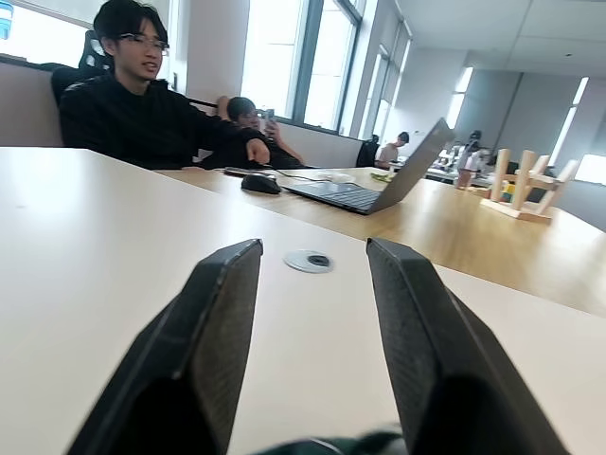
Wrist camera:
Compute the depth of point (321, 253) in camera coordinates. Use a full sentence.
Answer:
The camera is separated from point (321, 253) by 33.8 centimetres.
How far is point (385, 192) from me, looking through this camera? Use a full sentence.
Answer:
The depth of point (385, 192) is 62.3 centimetres.
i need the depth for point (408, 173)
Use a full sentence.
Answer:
The camera is separated from point (408, 173) by 64.8 centimetres.
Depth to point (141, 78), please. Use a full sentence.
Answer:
From the look of it, point (141, 78) is 96.1 centimetres from the camera.
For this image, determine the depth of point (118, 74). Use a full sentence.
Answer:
Point (118, 74) sits 95.4 centimetres from the camera.
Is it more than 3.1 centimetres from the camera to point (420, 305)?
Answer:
yep
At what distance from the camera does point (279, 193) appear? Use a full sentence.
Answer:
The depth at point (279, 193) is 66.8 centimetres.
